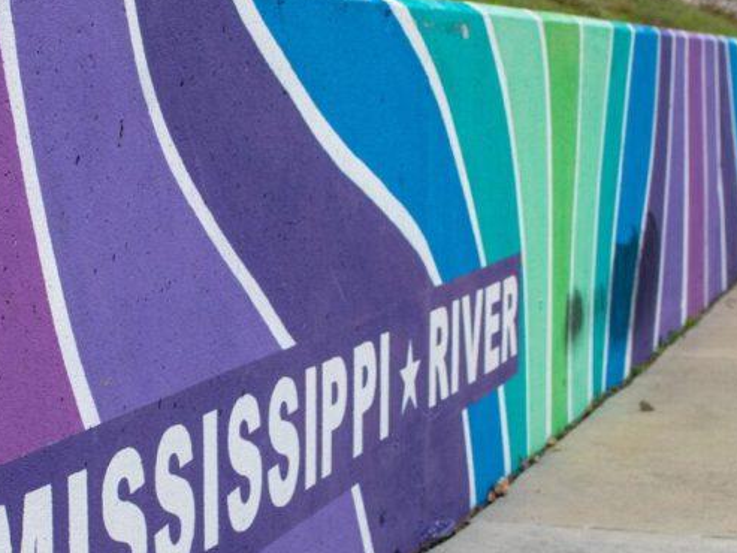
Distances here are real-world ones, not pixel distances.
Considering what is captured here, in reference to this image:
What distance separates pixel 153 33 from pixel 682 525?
9.45 feet

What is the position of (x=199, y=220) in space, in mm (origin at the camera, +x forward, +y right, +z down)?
(3776, -364, -121)

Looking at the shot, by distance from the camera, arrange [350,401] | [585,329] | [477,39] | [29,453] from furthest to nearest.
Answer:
1. [585,329]
2. [477,39]
3. [350,401]
4. [29,453]

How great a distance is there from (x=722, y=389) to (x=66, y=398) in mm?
5308

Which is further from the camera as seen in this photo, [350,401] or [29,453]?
[350,401]

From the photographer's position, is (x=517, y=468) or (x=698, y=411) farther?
(x=698, y=411)

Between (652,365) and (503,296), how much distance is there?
9.02 feet

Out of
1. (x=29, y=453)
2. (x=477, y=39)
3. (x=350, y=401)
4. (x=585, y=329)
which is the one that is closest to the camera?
(x=29, y=453)

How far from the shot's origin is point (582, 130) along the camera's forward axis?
7.29 m

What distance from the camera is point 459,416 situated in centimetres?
565

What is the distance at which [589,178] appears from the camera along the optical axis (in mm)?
7438

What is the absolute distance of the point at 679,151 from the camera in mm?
9483

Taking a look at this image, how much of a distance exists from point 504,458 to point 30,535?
333 centimetres

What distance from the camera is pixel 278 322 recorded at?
4159mm

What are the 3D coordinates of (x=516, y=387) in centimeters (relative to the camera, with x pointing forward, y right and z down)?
(639, 54, 41)

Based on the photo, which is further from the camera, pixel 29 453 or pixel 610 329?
pixel 610 329

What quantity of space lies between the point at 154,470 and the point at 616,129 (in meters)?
4.80

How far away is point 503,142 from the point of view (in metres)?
6.11

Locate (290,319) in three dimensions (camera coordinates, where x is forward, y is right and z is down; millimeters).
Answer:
(4231, -188, 103)

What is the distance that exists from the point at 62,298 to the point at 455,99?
2.55 m

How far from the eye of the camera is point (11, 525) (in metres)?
3.00

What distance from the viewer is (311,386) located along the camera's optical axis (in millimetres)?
4349

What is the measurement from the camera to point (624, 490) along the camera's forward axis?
6146mm
